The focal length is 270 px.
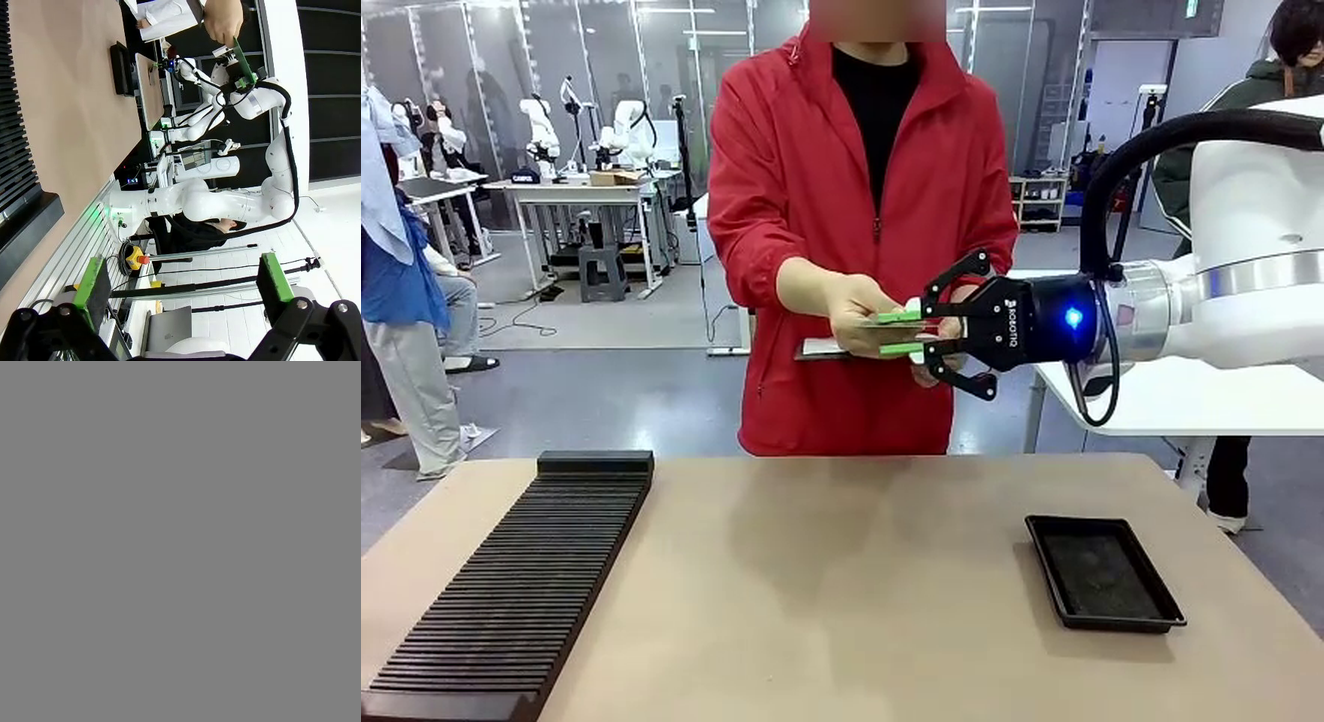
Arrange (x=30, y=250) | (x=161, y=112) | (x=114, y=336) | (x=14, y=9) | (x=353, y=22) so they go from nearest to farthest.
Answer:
(x=30, y=250), (x=14, y=9), (x=114, y=336), (x=161, y=112), (x=353, y=22)

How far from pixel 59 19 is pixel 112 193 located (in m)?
0.704

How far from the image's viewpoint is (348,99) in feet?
14.984

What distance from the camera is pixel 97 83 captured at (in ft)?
2.160

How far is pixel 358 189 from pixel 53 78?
5.952m

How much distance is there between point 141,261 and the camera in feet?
3.669

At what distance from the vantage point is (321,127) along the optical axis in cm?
482.9

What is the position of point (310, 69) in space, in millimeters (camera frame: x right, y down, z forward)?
(2437, -2093, 4416)

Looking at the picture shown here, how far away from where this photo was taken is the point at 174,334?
3.253ft

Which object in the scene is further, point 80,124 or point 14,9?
point 80,124

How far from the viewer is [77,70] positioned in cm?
53.6

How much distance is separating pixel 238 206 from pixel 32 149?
2.542 ft

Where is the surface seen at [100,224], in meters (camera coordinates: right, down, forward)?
(-0.285, 0.155, 0.932)

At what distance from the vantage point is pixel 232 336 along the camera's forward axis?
251.2 cm

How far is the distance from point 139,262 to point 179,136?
4.129ft

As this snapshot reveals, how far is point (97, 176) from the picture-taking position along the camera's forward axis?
0.606 meters

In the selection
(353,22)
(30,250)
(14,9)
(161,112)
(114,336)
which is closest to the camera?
(30,250)

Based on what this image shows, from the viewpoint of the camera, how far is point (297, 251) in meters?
3.605

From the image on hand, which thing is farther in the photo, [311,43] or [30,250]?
[311,43]

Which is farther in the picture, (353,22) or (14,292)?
(353,22)

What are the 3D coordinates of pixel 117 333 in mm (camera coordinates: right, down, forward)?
(-197, 467, 728)

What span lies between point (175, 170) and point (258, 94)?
228.2 cm

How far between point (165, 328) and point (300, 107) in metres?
4.627
